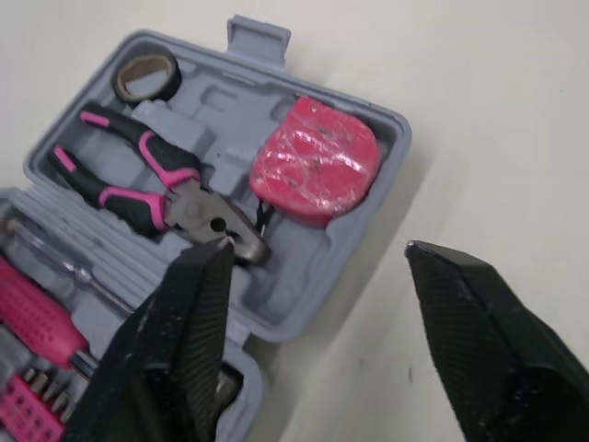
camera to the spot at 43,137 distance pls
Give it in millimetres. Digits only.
212
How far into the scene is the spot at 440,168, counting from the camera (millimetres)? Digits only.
172
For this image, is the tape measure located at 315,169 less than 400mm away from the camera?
yes
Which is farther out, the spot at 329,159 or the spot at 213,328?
spot at 329,159
